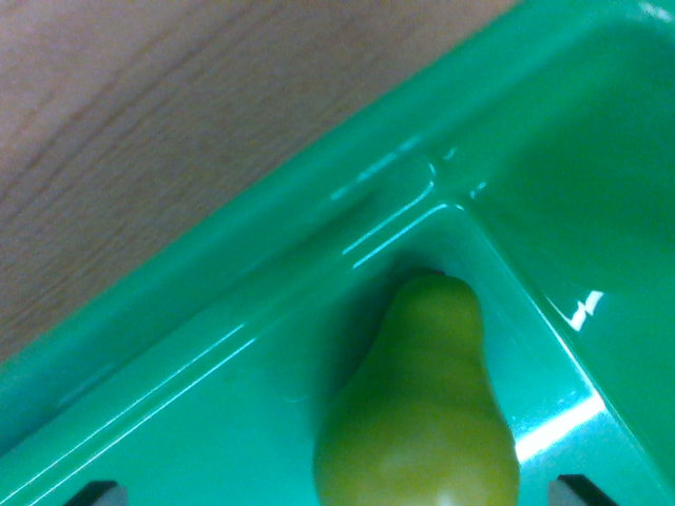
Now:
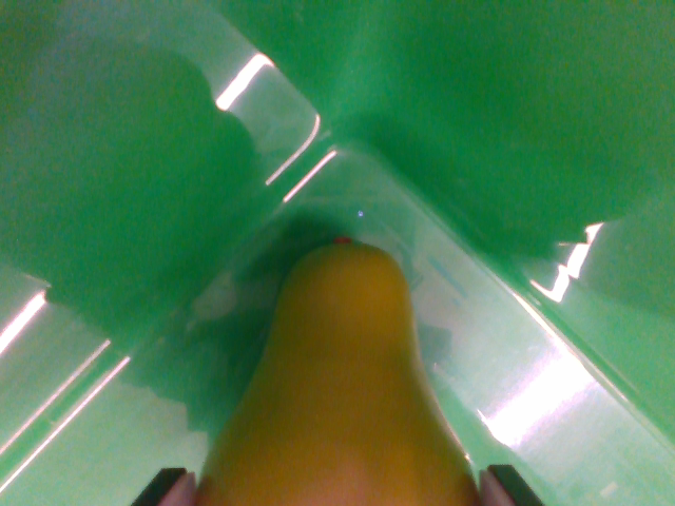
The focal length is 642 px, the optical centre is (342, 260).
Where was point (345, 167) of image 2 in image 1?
[442, 214]
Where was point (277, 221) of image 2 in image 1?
[388, 246]
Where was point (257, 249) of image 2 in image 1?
[370, 263]
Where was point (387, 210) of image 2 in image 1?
[468, 250]
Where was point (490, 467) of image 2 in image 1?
on the gripper
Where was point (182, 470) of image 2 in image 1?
on the gripper
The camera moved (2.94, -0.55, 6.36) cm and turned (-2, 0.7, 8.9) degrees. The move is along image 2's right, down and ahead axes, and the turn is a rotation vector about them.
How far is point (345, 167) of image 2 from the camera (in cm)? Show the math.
Same point in image 1: (442, 214)
Lens distortion: small
Corrected for the turn = (442, 214) rotated by (2, -0.7, -8.9) degrees = (424, 177)
Shift in x = 424 − 345 = 79 px
Pixels from centre = 424 − 342 = 82 px
Depth = (focal length × move right − pixels from centre × move ahead) / shift = (642 × 2.94 − 82 × 6.36) / 79 = (1887.48 − 521.52) / 79 = 1365.96 / 79 = 17.3 cm
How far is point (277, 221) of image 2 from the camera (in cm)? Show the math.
Same point in image 1: (388, 246)
Lens distortion: small
Corrected for the turn = (388, 246) rotated by (2, -0.7, -8.9) degrees = (376, 217)
Shift in x = 376 − 277 = 99 px
Pixels from centre = 376 − 342 = 34 px
Depth = (focal length × move right − pixels from centre × move ahead) / shift = (642 × 2.94 − 34 × 6.36) / 99 = (1887.48 − 216.24) / 99 = 1671.24 / 99 = 16.9 cm
